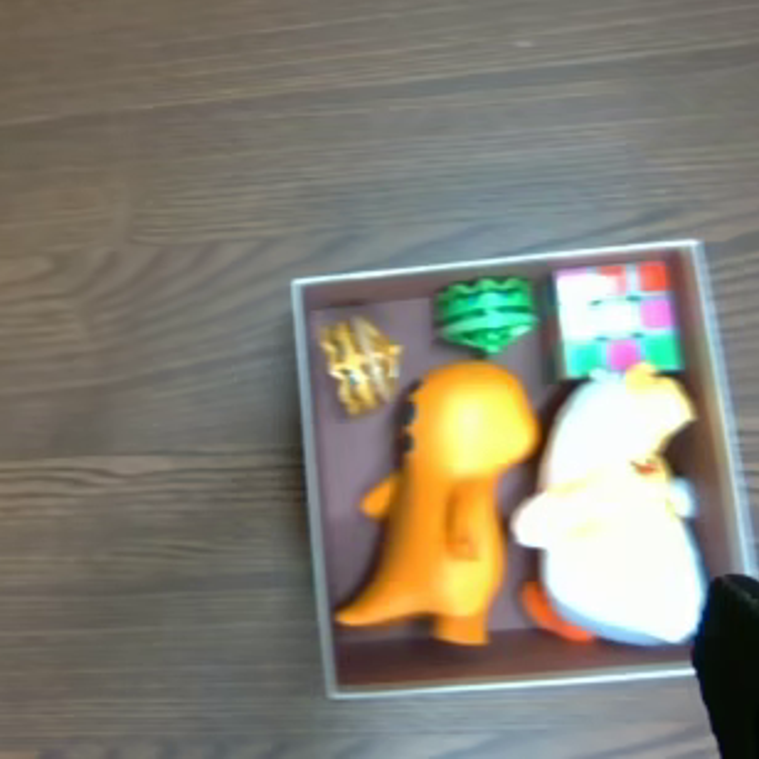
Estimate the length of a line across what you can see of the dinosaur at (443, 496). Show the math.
Real size: about 12.8 cm
Edge pixels: (413, 617), (477, 361)
Size in pixels = sqrt((477 - 413)^2 + (617 - 361)^2) = 264 px
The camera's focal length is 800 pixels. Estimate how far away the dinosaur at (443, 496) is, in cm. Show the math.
Distance from the camera = focal length * real size / size in pixels = 800 * 12.8 / 264 = 38.8 cm
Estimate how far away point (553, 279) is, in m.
0.406
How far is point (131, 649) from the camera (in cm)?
45.0
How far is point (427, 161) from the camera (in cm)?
47.7
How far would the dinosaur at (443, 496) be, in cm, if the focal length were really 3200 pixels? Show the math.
Distance from the camera = focal length * real size / size in pixels = 3200 * 12.8 / 264 = 155.2 cm
